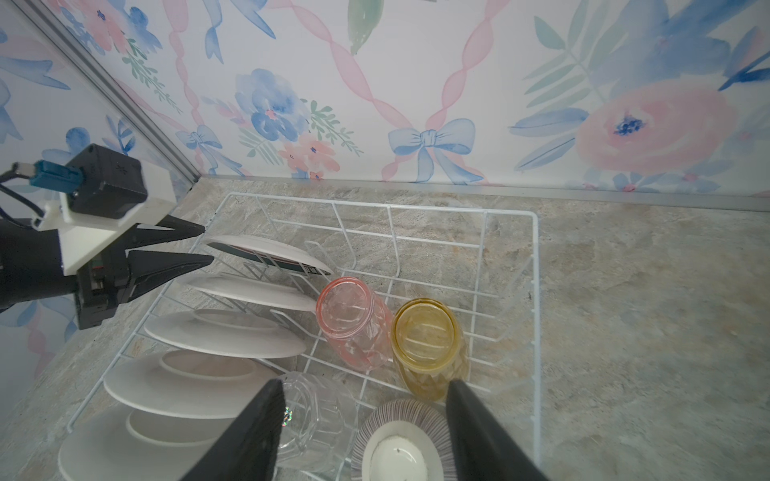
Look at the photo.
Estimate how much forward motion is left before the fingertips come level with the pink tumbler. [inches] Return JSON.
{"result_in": 5.9}
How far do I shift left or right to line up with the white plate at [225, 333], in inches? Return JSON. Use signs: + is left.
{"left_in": 5.5}
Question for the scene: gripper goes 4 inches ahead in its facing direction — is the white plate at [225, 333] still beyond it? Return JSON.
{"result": true}
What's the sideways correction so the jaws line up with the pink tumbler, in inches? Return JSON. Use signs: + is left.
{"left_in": 0.3}
